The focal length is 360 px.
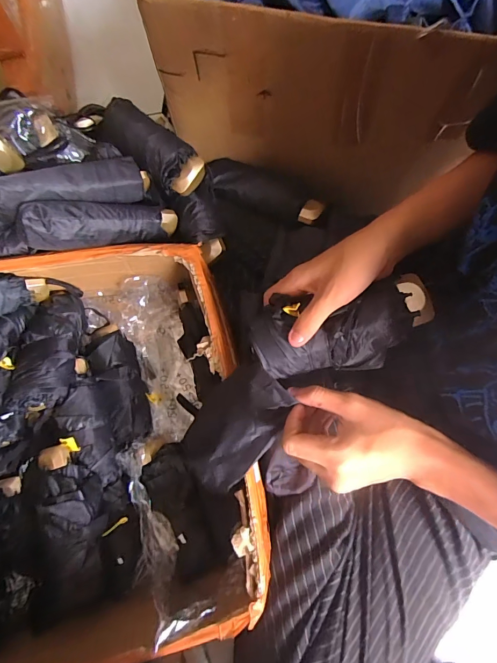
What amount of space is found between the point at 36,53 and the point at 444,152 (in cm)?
63.4

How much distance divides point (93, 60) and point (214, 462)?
83.8 centimetres

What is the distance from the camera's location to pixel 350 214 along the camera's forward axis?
481 mm

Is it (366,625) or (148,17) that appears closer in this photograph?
(148,17)

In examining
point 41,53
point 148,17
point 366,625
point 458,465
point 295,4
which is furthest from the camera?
point 41,53

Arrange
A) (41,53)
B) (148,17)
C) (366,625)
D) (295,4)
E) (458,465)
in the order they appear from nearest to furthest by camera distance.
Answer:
(458,465) → (148,17) → (366,625) → (295,4) → (41,53)

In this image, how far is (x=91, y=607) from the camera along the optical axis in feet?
1.487

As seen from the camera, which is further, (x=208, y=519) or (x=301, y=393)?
(x=208, y=519)

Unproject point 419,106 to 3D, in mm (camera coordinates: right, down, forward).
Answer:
(188, -248, 368)

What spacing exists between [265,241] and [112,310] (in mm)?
277

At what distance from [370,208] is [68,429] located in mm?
487

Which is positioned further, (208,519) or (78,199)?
(208,519)

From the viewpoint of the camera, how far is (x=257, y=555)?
34.2cm

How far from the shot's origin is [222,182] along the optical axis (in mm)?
481

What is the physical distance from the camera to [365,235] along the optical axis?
0.985 feet

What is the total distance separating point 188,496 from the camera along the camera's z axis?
48.4cm

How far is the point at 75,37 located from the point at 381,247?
2.706ft

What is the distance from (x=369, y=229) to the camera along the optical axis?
0.302m

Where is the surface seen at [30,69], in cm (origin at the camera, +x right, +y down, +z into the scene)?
(-32.7, -39.7, 53.3)

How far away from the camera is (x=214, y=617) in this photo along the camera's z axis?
338mm

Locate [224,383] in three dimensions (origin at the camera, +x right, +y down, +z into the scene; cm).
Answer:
(-2.4, 5.2, 37.2)

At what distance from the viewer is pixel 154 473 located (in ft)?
1.596

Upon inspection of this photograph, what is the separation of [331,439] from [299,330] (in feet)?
0.299
